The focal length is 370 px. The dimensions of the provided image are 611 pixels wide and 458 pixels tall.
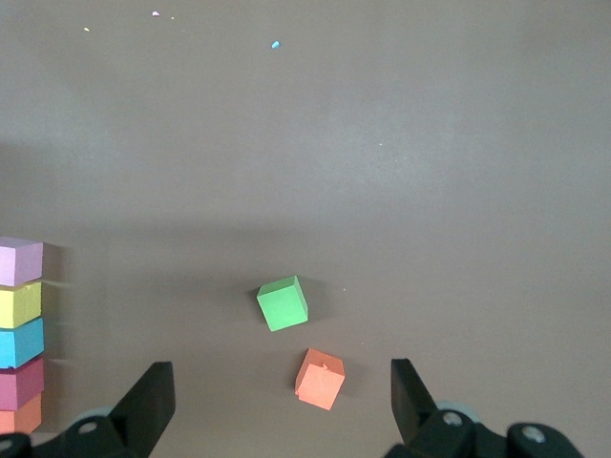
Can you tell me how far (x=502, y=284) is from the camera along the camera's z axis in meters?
0.609

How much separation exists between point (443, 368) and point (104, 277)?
0.591m

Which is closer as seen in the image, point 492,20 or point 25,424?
point 492,20

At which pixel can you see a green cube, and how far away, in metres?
(282, 302), 0.552 metres

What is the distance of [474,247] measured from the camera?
1.974 ft

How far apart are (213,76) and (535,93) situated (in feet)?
1.645

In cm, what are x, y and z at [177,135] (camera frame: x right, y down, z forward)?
(-20.6, -14.9, 58.0)

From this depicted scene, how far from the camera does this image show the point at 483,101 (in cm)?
57.3

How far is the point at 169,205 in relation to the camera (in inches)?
23.36

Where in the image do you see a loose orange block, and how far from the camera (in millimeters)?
(319, 380), 567 millimeters

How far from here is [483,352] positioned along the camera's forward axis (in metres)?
0.624

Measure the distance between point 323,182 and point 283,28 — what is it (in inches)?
9.57

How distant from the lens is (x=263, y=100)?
1.883ft

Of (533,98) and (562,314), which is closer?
(533,98)

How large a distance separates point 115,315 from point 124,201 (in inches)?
7.58

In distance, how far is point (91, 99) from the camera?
1.882ft

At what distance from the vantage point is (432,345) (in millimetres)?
622

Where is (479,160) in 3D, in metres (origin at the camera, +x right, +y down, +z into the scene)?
(0.273, -0.111, 0.584)

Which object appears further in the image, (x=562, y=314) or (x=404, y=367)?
(x=562, y=314)
